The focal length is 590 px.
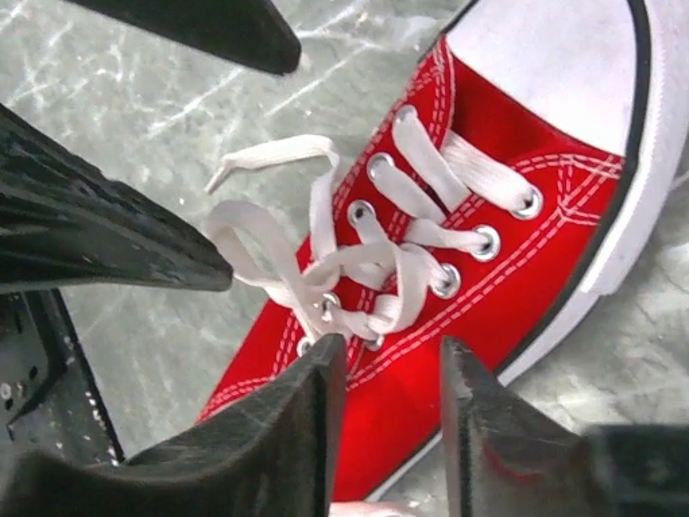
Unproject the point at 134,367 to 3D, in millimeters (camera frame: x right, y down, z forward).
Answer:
(-112, 59, 329)

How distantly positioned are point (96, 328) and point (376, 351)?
0.23 m

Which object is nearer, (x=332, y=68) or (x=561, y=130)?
(x=561, y=130)

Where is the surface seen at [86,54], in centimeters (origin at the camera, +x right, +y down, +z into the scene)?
(-15.1, -12.1, 37.0)

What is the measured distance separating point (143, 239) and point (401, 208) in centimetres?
8.2

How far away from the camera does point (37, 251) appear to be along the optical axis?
0.13 meters

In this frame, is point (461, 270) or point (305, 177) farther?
point (305, 177)

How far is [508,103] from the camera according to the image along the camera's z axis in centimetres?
16.1

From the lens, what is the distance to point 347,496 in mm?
183

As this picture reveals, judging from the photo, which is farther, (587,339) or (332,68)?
(332,68)

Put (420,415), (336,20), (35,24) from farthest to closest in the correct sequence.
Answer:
(35,24)
(336,20)
(420,415)

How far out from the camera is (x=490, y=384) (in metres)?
0.10

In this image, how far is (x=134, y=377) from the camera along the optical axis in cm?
32.8

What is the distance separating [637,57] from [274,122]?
0.557 feet

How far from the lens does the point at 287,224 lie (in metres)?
0.27

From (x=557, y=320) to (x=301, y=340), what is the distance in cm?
8.1

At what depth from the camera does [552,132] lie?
15.3 cm

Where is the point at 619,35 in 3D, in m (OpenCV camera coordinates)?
(0.069, -0.056, 0.141)

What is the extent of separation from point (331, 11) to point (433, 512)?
209mm

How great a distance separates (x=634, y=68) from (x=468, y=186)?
54 millimetres

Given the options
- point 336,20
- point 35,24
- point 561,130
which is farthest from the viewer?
point 35,24

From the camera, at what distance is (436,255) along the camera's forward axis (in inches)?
6.57

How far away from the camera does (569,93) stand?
0.15 m
